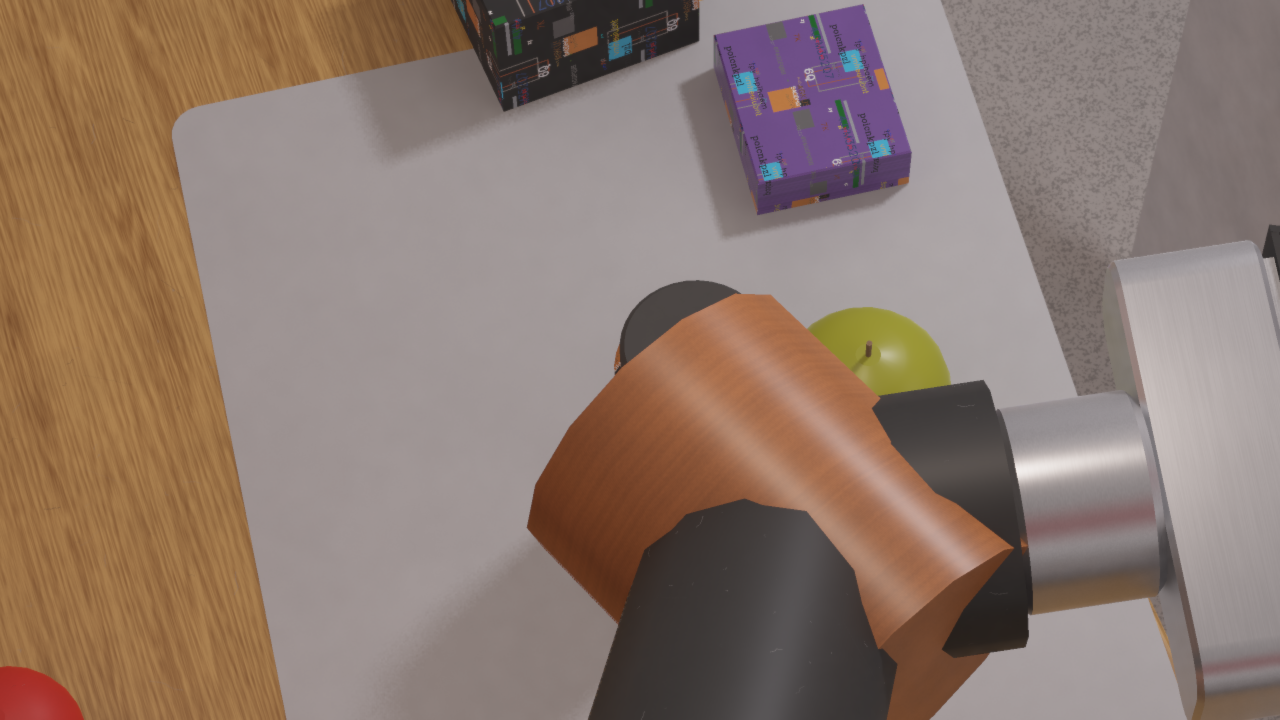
The depth of the box near <811, 109> is 1.42 metres.
Point <1163, 605> and point <961, 694> sit about 0.35 metres from each other.
Taking depth into account, the box near <811, 109> and point <847, 617> are 0.56 metres apart.
Of the two, point <954, 10> and point <1163, 605>, the farther is point <954, 10>.
